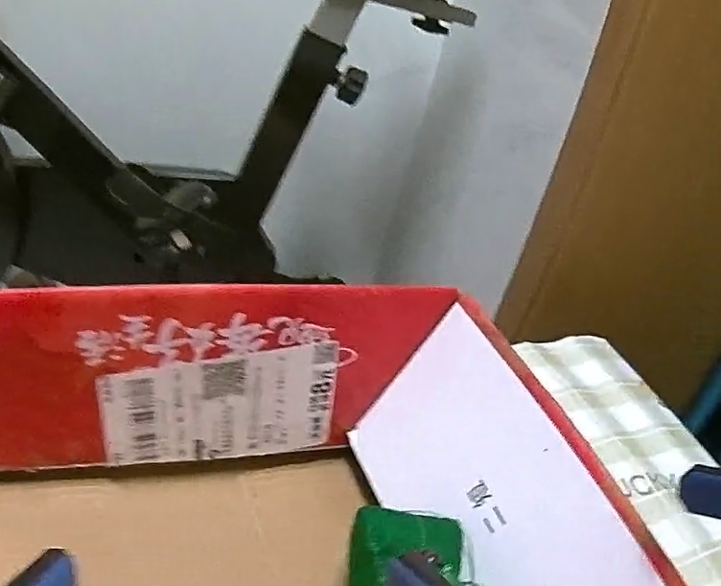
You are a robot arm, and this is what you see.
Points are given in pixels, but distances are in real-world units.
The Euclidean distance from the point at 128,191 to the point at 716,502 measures seventy-two centimetres.
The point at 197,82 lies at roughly one hundred nineteen centimetres from the camera.
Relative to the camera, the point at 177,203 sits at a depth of eighty-four centimetres.
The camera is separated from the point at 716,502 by twenty-three centimetres.
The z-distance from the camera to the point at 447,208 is one hundred thirteen centimetres.
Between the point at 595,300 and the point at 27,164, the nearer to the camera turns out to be the point at 595,300.
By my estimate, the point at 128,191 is eighty centimetres from the camera.
